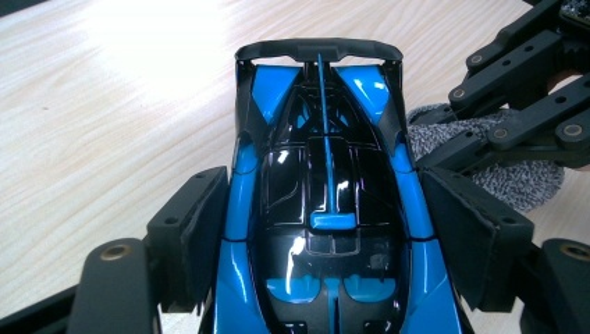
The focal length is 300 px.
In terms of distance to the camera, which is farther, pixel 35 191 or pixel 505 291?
pixel 35 191

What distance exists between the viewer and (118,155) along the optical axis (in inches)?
8.93

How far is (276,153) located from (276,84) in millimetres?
25

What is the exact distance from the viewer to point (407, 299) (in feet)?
0.250

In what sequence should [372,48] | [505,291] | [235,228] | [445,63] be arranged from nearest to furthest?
[505,291] → [235,228] → [372,48] → [445,63]

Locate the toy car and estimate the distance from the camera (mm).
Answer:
(323, 181), 88 mm

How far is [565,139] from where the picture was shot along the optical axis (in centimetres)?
11.1

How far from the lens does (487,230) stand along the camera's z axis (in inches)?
2.52

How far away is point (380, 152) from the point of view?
0.092m

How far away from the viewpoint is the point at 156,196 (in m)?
0.214

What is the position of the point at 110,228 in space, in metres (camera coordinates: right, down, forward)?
(-0.124, 0.041, 0.201)

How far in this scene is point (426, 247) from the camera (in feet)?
0.269

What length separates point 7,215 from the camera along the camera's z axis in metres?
0.201

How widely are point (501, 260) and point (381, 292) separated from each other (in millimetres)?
29

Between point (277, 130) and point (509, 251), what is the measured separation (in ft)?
0.220

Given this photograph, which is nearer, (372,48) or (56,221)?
(372,48)

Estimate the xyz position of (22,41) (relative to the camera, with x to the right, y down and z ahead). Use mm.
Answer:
(-247, -115, 273)

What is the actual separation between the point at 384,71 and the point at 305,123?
0.033m
